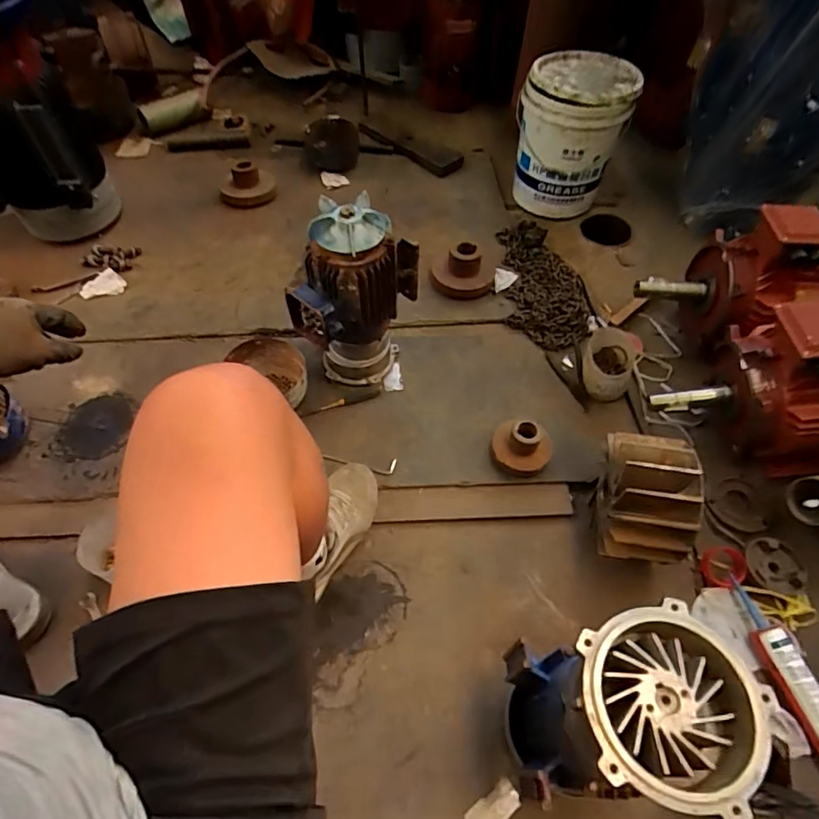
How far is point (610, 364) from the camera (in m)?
1.105
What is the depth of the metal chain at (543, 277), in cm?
130.4
